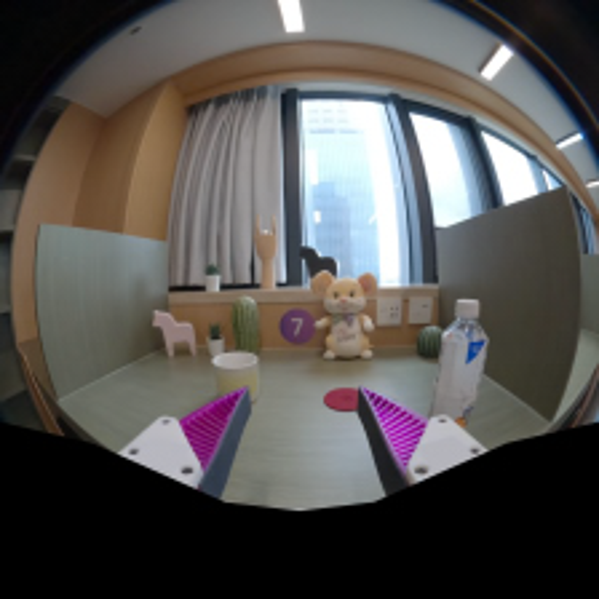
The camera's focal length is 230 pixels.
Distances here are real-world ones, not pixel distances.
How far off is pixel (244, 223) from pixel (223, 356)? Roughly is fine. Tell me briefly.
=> From pixel (223, 356) to pixel (244, 223) it is 76 cm.
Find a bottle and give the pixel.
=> (461, 365)
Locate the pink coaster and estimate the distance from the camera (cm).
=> (340, 399), 43 cm
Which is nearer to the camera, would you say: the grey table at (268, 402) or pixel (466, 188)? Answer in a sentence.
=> Between pixel (466, 188) and the grey table at (268, 402), the nearer to the camera turns out to be the grey table at (268, 402).
